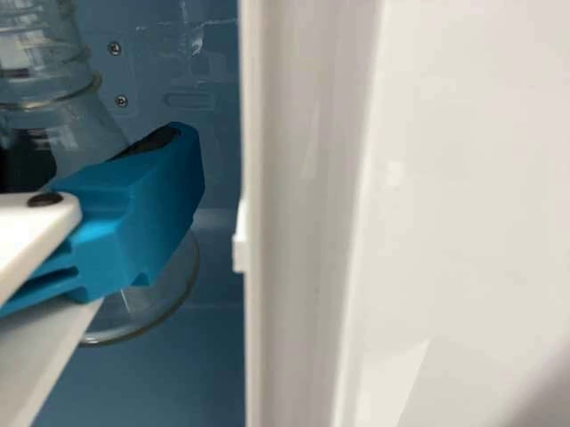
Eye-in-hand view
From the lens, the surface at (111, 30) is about 8.9 in away.
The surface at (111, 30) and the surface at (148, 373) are 8.2 in apart.
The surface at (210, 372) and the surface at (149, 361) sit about 1.7 in from each other.
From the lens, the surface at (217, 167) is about 10.3 in away.
